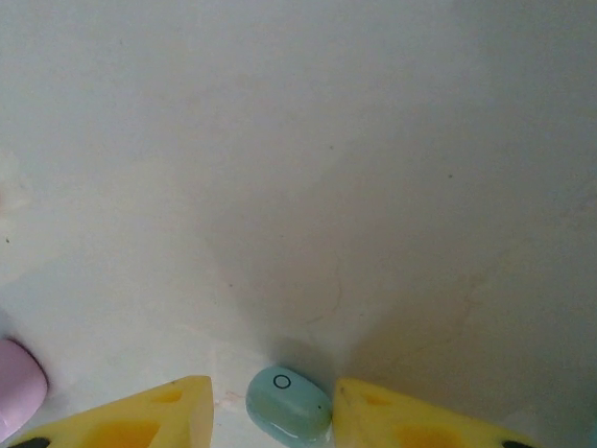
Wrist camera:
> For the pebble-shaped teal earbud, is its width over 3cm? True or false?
false
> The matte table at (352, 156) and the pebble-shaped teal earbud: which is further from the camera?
the pebble-shaped teal earbud
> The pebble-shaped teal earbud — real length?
2.2cm
